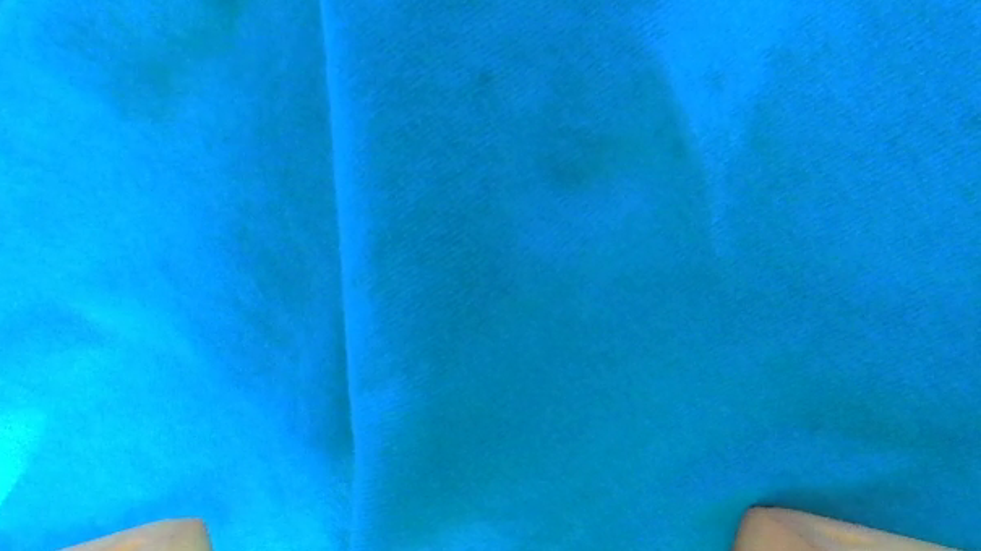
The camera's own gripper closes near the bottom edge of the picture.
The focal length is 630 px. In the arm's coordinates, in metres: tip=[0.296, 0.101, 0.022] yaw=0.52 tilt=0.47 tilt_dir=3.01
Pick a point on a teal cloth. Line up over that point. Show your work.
Teal cloth: pixel (456, 253)
Spot straight below the gripper: (488, 529)
Offset right in the image ≈ -0.003 m
Offset up in the image ≈ 0.042 m
Image right, in the arm's axes = (cos(yaw), sin(yaw)) = (cos(0.52), sin(0.52)) = (0.868, 0.497)
Image up, in the arm's axes = (-sin(yaw), cos(yaw)) = (-0.497, 0.868)
Move = offset right × image right + offset up × image up = -0.003 × (0.868, 0.497) + 0.042 × (-0.497, 0.868) = (-0.023, 0.035) m
New position = tip + move = (0.296, 0.101) + (-0.023, 0.035) = (0.273, 0.136) m
Distance to move = √((-0.023)² + 0.035²) = 0.042 m
Lined up before moving (within 0.02 m)? 0.042 ≥ 0.02, so no
